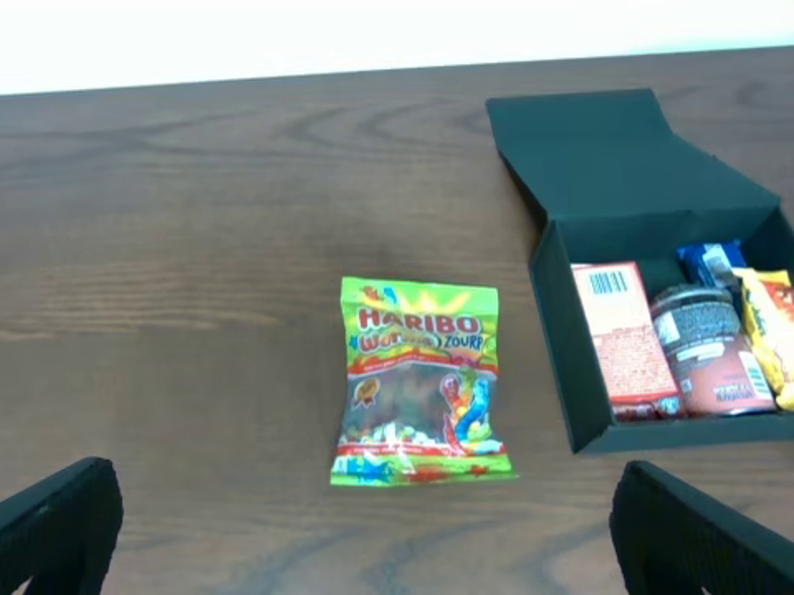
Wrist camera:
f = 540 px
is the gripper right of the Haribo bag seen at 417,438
no
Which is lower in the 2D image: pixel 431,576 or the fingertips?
pixel 431,576
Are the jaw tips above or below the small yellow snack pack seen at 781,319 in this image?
below
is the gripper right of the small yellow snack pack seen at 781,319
no
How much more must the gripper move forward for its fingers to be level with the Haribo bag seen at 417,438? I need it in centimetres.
around 25.3 centimetres
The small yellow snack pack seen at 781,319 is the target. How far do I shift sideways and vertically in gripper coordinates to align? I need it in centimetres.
31.6 centimetres to the right and 11.8 centimetres down
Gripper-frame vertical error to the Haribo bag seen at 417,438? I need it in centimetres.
20.6 centimetres down
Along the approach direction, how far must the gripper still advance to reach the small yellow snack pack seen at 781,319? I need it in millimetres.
around 283 millimetres
